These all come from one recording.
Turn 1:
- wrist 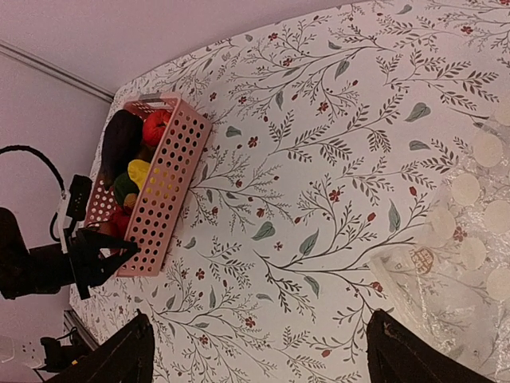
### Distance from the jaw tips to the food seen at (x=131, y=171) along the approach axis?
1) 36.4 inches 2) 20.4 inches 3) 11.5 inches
3

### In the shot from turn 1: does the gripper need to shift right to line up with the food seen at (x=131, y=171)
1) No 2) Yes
1

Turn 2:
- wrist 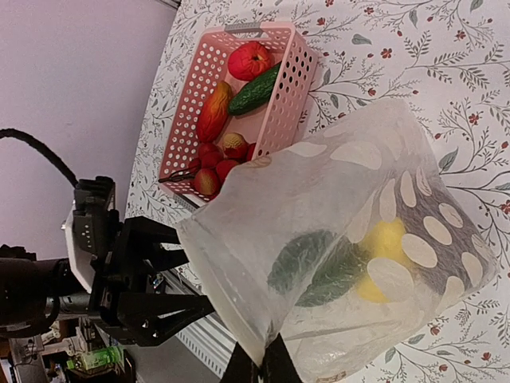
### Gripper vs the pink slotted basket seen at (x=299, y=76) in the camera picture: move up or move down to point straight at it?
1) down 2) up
2

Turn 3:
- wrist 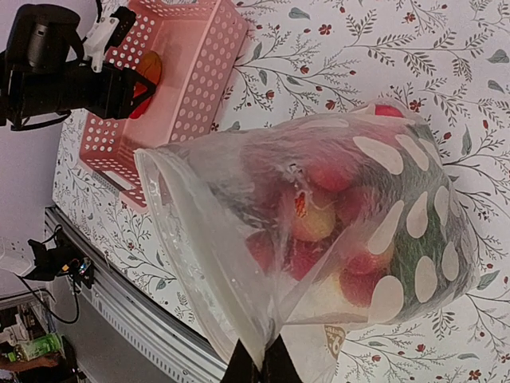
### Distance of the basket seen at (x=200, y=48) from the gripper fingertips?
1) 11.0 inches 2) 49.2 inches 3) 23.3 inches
1

